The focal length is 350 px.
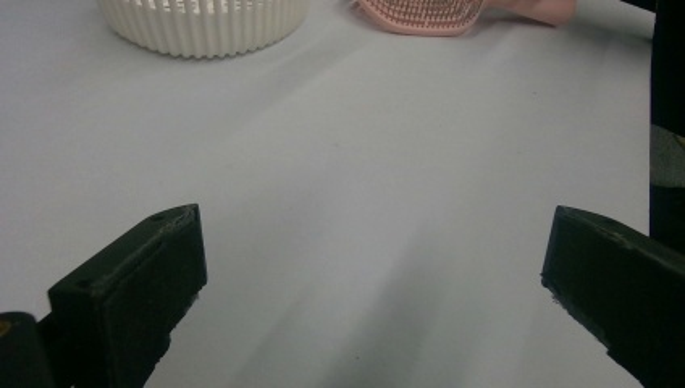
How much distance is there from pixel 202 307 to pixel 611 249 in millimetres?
129

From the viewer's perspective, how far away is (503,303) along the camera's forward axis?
0.511 feet

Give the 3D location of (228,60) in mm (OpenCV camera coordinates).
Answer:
(-76, -89, 233)

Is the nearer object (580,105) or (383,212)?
(383,212)

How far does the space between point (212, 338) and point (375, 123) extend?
14.8cm

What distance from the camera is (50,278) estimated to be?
0.131 m

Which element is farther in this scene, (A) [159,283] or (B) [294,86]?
(B) [294,86]

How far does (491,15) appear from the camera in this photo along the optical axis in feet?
1.149

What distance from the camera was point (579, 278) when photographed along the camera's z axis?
0.078 metres

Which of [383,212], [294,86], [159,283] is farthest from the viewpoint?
[294,86]

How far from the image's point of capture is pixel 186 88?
0.686 ft

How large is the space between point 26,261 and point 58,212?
2.3 cm

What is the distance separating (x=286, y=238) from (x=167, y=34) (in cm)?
14.8

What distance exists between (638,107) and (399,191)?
24.3 centimetres

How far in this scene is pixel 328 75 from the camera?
0.241 metres

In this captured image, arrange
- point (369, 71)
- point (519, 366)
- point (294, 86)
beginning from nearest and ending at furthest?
point (519, 366)
point (294, 86)
point (369, 71)

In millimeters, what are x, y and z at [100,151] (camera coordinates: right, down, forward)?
(-119, -21, 171)

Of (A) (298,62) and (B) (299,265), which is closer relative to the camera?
(B) (299,265)

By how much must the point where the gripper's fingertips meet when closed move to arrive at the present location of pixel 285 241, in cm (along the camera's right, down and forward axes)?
(-3.5, 1.4, 4.3)

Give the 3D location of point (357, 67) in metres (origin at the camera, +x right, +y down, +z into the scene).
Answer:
(0.011, -0.092, 0.253)

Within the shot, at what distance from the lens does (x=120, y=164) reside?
16.8cm

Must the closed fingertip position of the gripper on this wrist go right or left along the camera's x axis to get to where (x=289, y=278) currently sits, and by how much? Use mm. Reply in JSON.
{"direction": "left", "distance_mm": 32}

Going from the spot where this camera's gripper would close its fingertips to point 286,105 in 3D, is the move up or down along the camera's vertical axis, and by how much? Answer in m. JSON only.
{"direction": "up", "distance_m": 0.061}

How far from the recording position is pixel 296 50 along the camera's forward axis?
0.253 metres

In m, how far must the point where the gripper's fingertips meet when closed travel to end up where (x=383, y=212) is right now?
0.064

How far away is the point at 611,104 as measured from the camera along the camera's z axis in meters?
0.279

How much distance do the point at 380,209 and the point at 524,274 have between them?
0.075m
